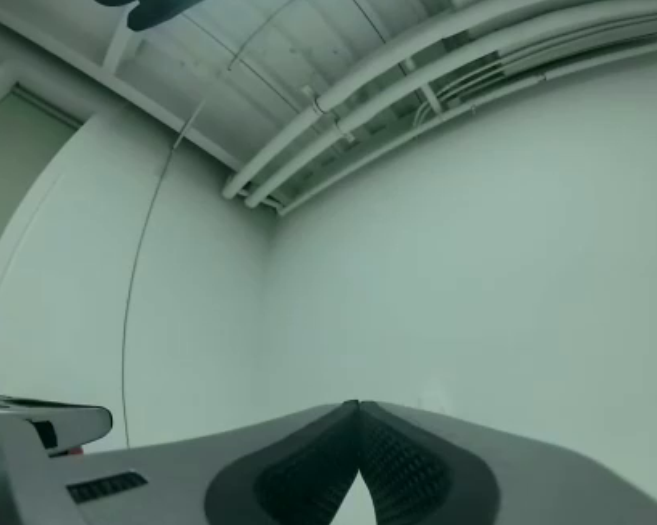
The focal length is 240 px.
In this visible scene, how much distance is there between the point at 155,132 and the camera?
5.174ft

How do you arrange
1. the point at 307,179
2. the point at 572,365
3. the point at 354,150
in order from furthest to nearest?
the point at 307,179, the point at 354,150, the point at 572,365

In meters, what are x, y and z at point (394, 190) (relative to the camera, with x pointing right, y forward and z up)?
(0.386, 1.385, 0.435)

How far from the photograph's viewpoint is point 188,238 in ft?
5.113

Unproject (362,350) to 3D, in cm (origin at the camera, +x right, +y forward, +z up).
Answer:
(15.0, 106.1, -40.6)

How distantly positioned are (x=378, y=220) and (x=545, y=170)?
2.905 feet

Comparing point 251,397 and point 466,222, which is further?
point 251,397

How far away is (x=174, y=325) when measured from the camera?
50.34 inches

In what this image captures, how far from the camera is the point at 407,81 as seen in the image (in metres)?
1.156

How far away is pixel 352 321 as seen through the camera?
1.174 meters

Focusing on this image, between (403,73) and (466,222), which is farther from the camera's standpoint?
(403,73)

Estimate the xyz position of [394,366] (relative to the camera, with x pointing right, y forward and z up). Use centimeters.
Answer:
(26.7, 92.4, -43.2)

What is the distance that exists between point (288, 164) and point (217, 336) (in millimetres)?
1246

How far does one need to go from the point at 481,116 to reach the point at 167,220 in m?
2.075

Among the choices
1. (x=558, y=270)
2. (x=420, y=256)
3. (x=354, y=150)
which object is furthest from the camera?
(x=354, y=150)

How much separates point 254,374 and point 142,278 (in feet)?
3.024

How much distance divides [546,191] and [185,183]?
86.34 inches

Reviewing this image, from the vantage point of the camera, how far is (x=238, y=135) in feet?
6.325

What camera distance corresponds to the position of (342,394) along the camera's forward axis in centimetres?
102.6

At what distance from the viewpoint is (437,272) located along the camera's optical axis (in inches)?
38.51

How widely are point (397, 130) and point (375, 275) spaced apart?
122.4 centimetres

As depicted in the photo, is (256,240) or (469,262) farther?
(256,240)

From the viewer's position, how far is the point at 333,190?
1831 millimetres
